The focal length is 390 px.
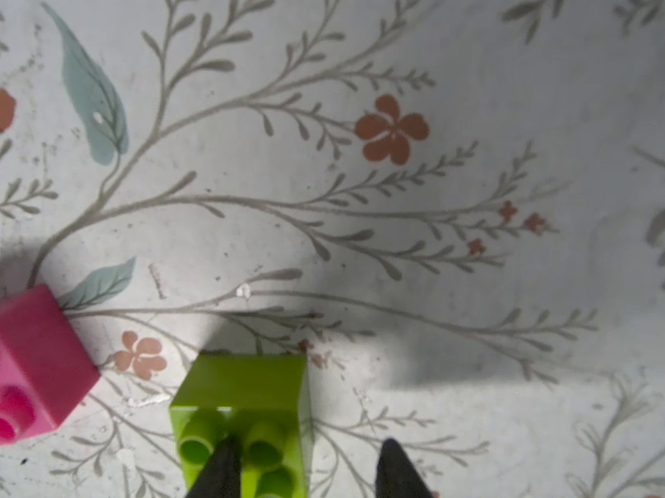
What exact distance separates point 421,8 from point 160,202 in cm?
7.2

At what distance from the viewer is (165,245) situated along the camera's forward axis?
99 mm

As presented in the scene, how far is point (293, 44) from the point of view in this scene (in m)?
0.082

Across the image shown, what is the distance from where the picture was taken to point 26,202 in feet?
0.318

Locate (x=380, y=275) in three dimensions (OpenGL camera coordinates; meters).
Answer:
(0.012, -0.006, -0.099)

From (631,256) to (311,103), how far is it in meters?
0.081

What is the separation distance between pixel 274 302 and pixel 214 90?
51 mm

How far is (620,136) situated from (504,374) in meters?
0.060

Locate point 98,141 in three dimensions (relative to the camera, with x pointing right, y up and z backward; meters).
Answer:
(-0.057, 0.024, -0.091)

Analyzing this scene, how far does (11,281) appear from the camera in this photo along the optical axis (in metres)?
0.106

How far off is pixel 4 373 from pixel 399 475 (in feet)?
0.316

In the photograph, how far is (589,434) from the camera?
0.112m

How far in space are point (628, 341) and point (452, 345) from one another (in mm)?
42

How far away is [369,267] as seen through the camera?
98mm

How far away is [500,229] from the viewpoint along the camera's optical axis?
0.093 meters

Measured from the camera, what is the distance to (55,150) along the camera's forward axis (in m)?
0.092

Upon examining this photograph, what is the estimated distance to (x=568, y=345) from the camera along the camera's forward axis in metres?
0.103

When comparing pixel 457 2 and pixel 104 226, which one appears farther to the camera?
pixel 104 226

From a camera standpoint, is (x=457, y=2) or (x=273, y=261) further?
(x=273, y=261)

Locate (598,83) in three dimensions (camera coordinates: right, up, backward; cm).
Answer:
(5.4, 3.2, -8.2)
